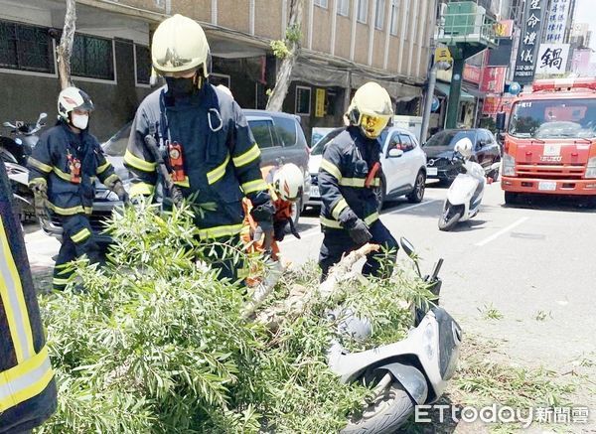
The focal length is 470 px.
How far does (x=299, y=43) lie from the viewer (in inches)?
400

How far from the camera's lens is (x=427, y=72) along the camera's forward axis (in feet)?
81.4

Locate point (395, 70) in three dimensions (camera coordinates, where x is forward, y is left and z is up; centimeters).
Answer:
(2191, -458, 688)

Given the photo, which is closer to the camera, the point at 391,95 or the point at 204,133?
the point at 204,133

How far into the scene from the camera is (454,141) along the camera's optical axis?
44.4 ft

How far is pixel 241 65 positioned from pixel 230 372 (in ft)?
46.5

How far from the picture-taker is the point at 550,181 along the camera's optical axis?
927 cm

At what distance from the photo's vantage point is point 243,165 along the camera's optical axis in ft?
8.52

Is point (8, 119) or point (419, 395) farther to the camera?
point (8, 119)

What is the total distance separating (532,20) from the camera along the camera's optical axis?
31.6 m

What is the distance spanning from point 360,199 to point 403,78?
20.2 metres

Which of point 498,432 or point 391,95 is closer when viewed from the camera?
point 498,432

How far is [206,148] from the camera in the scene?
2496mm

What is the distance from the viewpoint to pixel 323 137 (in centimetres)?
1046

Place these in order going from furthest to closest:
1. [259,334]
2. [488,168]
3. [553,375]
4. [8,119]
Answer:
[488,168] > [8,119] > [553,375] > [259,334]

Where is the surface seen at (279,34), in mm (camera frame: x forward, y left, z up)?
(13922, 547, 5440)

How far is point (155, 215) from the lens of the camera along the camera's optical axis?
199 centimetres

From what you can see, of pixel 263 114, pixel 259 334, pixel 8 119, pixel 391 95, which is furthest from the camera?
pixel 391 95

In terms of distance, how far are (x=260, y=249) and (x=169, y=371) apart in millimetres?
1368

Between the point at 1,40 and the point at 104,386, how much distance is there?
9.37 m

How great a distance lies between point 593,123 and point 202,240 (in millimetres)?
9466

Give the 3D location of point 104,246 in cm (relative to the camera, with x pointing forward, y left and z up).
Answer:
(486, 201, -31)

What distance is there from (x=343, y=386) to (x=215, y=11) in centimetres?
1118
